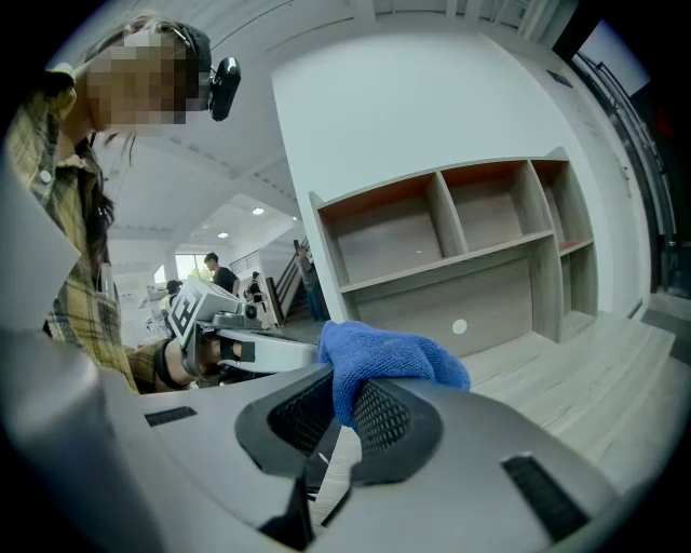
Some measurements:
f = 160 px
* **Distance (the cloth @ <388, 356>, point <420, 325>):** 18.3 inches
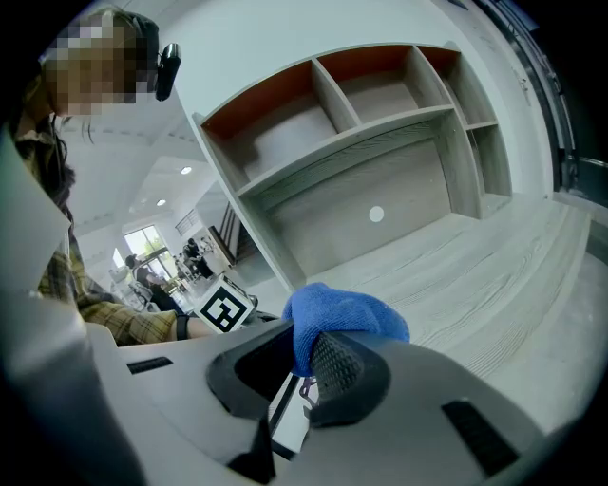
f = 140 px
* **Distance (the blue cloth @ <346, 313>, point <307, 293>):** 1.2 inches
